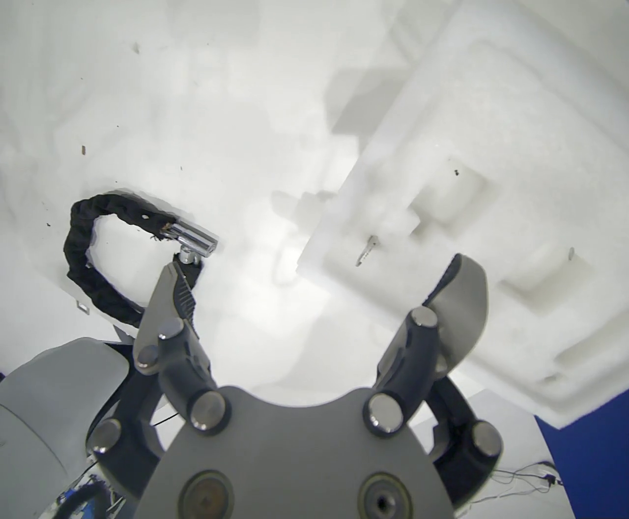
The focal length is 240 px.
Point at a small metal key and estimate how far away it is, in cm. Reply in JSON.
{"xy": [365, 250], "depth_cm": 17.7}
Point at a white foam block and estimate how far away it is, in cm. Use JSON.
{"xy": [492, 206], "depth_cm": 14.2}
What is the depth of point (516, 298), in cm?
16.3
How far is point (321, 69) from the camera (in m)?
0.164
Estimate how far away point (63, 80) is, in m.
0.215
